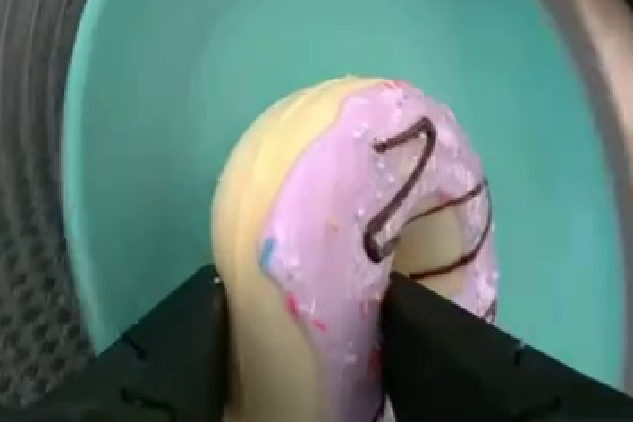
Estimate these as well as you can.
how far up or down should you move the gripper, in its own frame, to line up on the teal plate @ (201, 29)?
Up 4.4 cm
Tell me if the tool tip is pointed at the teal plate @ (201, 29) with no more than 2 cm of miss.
No
